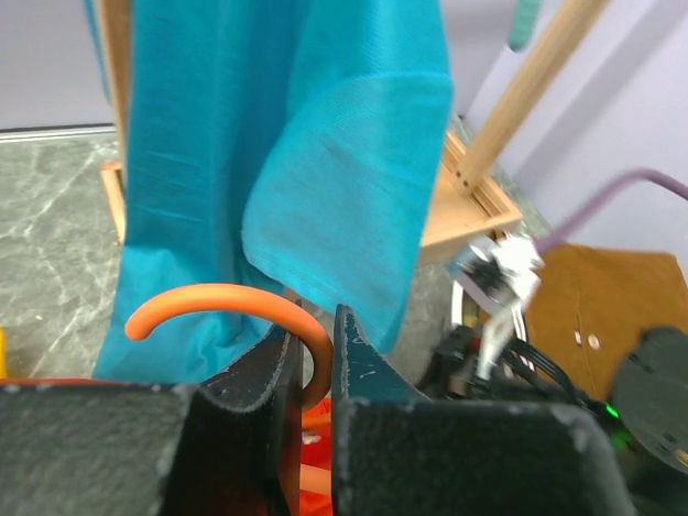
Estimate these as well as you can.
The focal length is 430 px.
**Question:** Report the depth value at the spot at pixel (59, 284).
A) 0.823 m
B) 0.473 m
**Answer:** B

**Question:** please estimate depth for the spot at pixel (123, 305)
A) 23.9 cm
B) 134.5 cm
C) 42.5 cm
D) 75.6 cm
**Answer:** C

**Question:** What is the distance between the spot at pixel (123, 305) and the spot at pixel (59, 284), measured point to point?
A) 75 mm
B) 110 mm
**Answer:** B

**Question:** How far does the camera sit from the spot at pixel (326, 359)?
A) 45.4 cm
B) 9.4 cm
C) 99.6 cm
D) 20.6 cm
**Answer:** B

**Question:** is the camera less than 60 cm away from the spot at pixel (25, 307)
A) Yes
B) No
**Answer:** A

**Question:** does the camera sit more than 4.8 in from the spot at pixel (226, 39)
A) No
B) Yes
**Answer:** B

